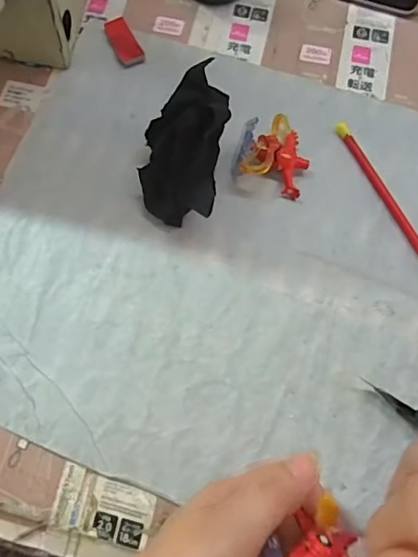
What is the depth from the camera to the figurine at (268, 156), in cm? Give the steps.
Edges: (250, 120), (296, 199)
Real span across the line of sight: about 6.2 cm
Apparent span = sqrt((296 - 250)^2 + (199 - 120)^2) = 91 px
Focal length: about 480 px
Depth = focal length * real span / apparent span = 480 * 6.2 / 91 = 32.7 cm
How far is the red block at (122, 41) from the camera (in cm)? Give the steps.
Edges: (112, 19), (135, 65)
Real span across the line of sight: about 4.0 cm
Apparent span = sqrt((135 - 112)^2 + (65 - 19)^2) = 51 px
Depth = focal length * real span / apparent span = 480 * 4.0 / 51 = 37.6 cm
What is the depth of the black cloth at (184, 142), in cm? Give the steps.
Edges: (209, 58), (176, 228)
Real span across the line of sight: about 11.2 cm
Apparent span = sqrt((209 - 176)^2 + (228 - 58)^2) = 173 px
Depth = focal length * real span / apparent span = 480 * 11.2 / 173 = 31.1 cm
